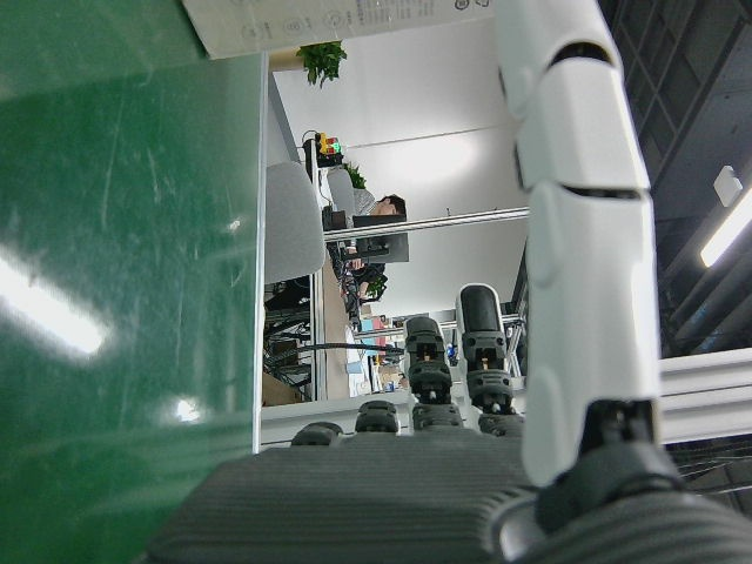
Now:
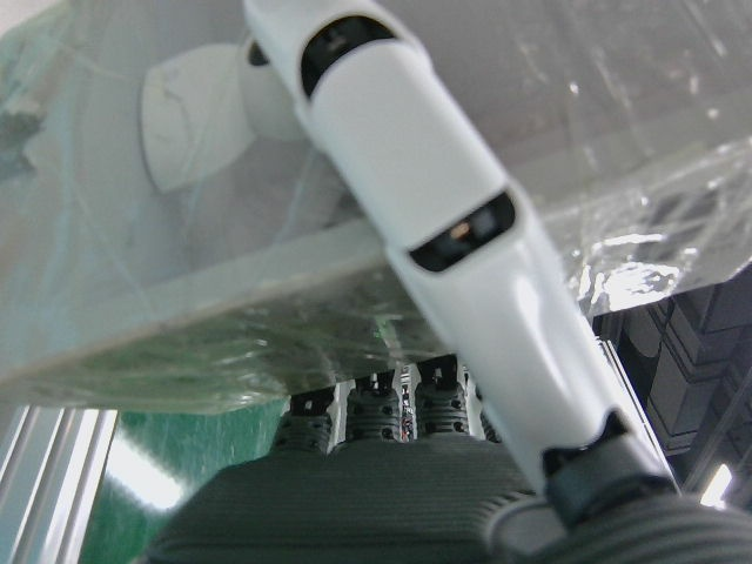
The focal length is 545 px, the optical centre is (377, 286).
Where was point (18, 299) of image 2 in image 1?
out of view
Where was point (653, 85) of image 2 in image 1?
out of view
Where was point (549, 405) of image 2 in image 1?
moved
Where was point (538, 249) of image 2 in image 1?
moved
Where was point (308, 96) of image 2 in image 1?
moved
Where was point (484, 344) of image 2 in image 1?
moved
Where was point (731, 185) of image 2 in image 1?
out of view
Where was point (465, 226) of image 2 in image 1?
moved
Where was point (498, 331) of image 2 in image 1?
moved
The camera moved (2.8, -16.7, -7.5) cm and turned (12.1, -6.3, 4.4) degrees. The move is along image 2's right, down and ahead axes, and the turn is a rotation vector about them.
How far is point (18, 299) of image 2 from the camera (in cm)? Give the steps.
Same point in image 1: out of view, so can't triangulate
Estimated depth ≈ 13.6 cm
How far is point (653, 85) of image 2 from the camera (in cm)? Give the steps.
Same point in image 1: out of view, so can't triangulate
Estimated depth ≈ 9.4 cm
